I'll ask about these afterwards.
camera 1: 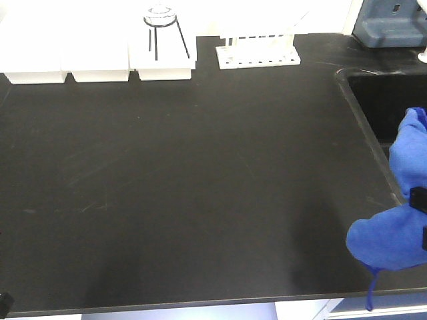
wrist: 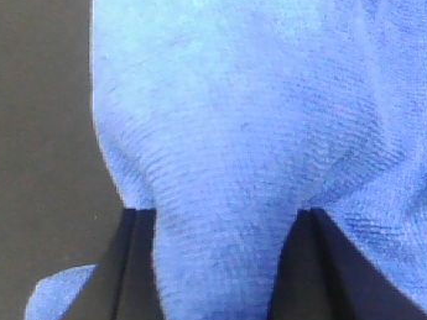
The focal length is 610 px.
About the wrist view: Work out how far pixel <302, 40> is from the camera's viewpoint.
0.116 m

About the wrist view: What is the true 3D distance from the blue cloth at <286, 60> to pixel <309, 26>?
0.009 m

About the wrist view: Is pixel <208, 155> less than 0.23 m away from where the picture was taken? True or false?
True

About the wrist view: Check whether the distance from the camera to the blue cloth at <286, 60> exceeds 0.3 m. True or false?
False

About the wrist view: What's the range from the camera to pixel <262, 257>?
0.101 m

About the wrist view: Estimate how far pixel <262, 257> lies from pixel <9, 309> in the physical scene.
0.280 m

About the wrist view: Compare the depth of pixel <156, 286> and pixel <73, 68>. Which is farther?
Pixel <73, 68>

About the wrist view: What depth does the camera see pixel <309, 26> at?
0.117 m

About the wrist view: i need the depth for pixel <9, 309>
0.347 m

